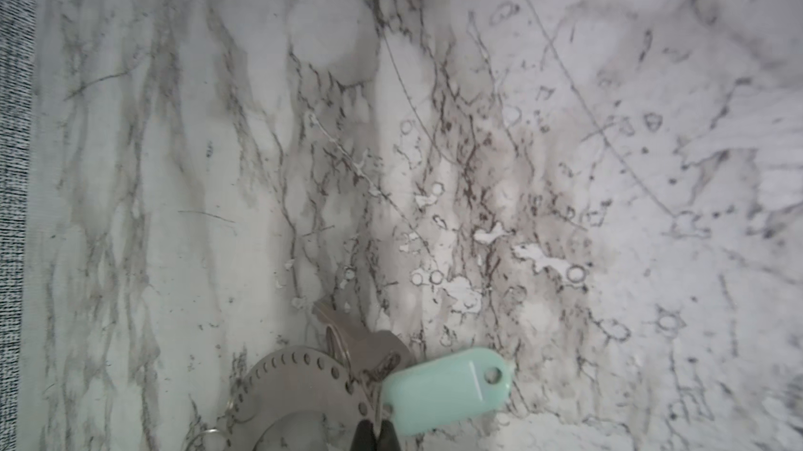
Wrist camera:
| length estimate for the mint-green key at pixel (444, 391) (mm) | 47 |
| the metal key at pixel (361, 345)–the mint-green key at pixel (444, 391) distance (mm) | 37 |
| the metal key at pixel (361, 345) distance from viewpoint (mm) | 134 |
